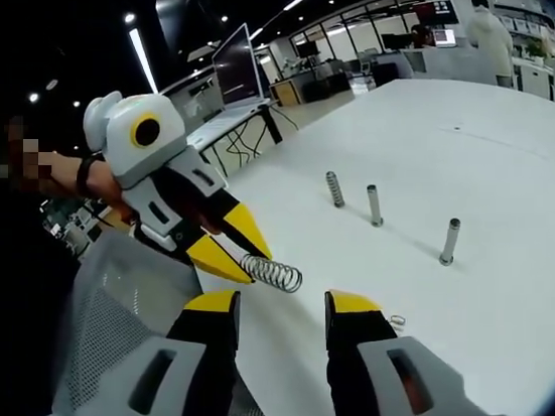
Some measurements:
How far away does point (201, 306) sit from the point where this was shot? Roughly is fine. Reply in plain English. Maybe 0.09 m.
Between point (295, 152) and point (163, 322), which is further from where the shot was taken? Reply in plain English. Point (295, 152), by depth.
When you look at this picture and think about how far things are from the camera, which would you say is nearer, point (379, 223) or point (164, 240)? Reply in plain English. Point (164, 240) is closer to the camera.
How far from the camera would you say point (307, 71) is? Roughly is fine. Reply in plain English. I'd say 4.52 m.
